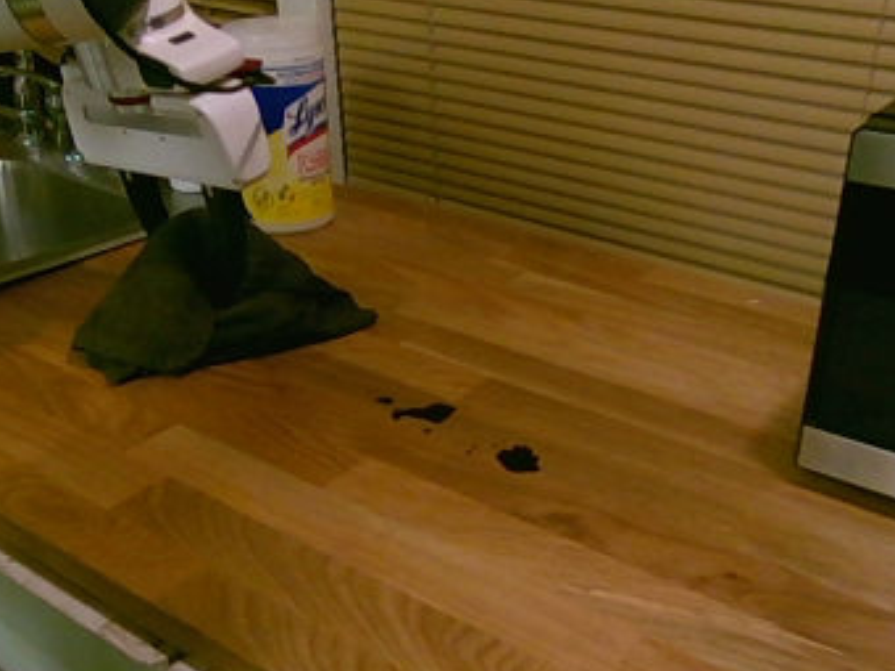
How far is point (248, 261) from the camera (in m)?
0.868
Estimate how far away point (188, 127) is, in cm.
78.0
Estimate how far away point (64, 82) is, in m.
0.837
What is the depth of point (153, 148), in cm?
81.5
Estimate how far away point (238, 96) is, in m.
0.762
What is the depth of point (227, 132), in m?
0.757
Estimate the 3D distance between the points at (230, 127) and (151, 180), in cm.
15.2
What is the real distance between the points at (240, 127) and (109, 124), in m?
0.140
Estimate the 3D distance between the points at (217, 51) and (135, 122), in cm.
10.9
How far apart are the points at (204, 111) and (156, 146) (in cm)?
8.6
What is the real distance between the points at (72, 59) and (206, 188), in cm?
16.0
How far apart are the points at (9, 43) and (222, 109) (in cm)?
14.3
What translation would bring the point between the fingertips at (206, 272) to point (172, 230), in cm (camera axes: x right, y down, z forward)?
-3.2, -3.8, 0.7
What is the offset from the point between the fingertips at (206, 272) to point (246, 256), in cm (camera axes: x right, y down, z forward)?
4.2, -0.8, -3.7
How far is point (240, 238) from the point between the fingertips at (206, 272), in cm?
6.8
